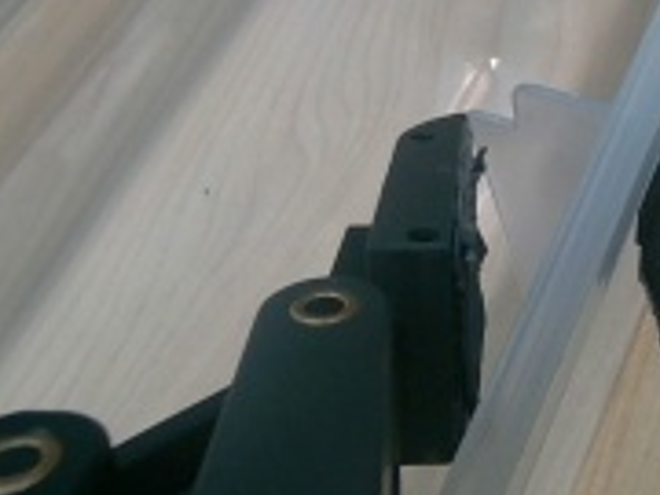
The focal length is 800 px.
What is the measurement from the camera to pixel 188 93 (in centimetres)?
23.6

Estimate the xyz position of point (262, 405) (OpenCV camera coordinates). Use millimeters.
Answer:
(-5, 12, 67)

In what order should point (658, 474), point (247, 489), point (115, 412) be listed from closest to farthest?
point (247, 489) < point (658, 474) < point (115, 412)

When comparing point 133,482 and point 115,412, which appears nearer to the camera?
point 133,482

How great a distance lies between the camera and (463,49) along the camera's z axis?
0.214 meters

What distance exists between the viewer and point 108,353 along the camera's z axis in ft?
0.677

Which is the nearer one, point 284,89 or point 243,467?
point 243,467

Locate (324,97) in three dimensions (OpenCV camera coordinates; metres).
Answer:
(-0.001, -0.041, 0.221)

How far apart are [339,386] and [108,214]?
168mm

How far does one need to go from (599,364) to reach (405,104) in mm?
87

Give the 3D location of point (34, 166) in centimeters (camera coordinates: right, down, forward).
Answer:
(-7.9, -2.3, 24.0)

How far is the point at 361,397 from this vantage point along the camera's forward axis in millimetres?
66

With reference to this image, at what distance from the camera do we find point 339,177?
0.208 metres

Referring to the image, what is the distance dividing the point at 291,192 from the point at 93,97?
73 millimetres

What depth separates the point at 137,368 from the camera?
202 mm

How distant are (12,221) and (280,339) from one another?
0.177 metres

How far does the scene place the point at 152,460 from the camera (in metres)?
0.073

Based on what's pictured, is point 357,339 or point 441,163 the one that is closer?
point 357,339

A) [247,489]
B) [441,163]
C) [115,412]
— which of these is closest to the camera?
[247,489]

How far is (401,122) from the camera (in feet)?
0.687

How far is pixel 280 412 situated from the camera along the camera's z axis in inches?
2.61

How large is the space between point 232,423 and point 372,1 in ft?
0.615

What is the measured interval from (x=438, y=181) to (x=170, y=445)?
0.042 meters
